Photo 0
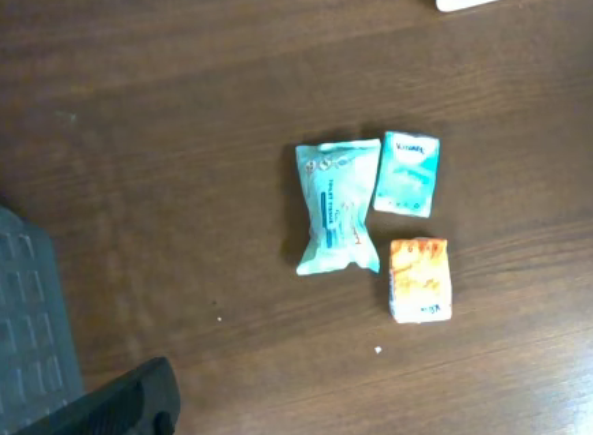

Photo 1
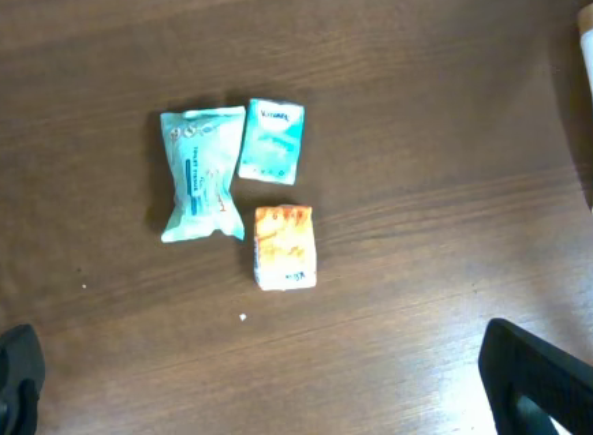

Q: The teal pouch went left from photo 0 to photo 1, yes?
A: Yes.
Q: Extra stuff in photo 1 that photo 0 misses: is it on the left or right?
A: Right.
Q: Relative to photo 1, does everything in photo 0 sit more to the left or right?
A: Right.
